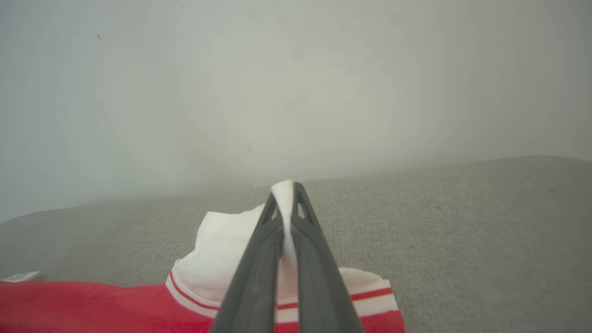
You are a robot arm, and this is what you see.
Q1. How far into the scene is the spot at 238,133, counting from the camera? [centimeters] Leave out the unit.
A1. 42.0

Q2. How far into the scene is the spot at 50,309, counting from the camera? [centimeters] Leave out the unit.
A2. 18.9

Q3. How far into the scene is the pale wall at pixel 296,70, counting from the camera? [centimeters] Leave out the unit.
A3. 34.9

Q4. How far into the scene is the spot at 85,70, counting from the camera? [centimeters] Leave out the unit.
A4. 39.2

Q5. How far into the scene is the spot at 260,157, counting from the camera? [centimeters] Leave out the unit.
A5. 43.9

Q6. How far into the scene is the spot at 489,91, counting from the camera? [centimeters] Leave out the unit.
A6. 32.8

